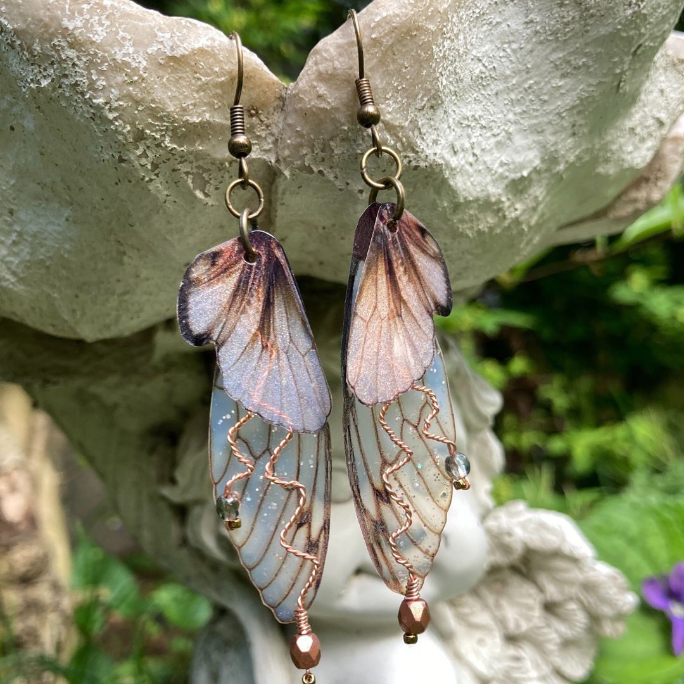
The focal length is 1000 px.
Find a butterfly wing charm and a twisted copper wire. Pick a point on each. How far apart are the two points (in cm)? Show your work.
Butterfly wing charm: pixel (265, 417), depth ≈ 12.5 cm
Twisted copper wire: pixel (285, 529), depth ≈ 13.1 cm
Gap in the image plane ≈ 1.5 cm
Depth gap = 13.1 − 12.5 = 0.6 cm
Distance = √(gap in the image plane² + depth gap²) = √(1.5² + 0.6²) = 1.6 cm
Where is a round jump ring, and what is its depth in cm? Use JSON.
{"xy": [247, 236], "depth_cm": 12.5}
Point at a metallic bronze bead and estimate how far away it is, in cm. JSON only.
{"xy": [413, 616], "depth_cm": 12.8}
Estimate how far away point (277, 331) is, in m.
0.13
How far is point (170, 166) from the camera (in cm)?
12.2
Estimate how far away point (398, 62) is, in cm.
12.3
